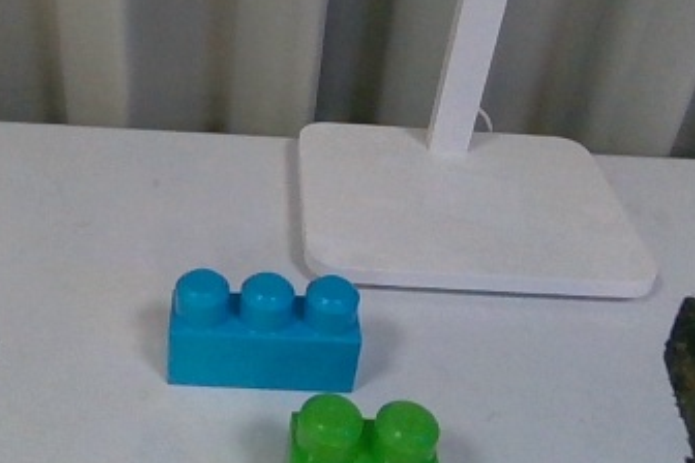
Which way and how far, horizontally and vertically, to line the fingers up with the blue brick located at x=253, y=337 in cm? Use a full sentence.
Lining the jaws up with the blue brick located at x=253, y=337 requires a translation of 0.4 cm to the left and 20.5 cm down.
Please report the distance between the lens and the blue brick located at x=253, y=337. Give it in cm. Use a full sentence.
The blue brick located at x=253, y=337 is at a depth of 40.2 cm.
